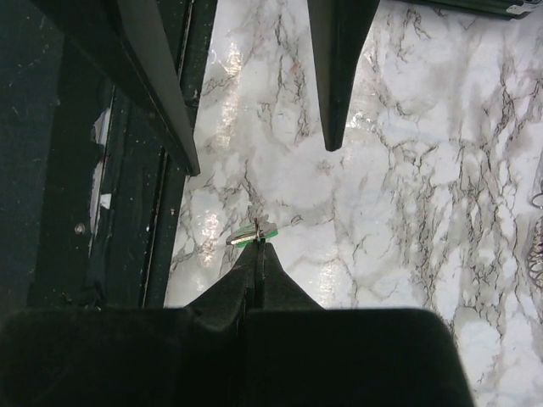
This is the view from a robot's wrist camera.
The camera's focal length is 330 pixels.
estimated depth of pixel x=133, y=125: 353 millimeters.
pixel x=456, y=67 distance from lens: 327 millimeters.
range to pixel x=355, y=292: 346 millimeters.
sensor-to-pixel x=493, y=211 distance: 332 millimeters.
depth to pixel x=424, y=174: 335 millimeters.
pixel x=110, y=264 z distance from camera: 363 millimeters.
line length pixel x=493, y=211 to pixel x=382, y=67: 183 millimeters.
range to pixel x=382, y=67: 332 millimeters.
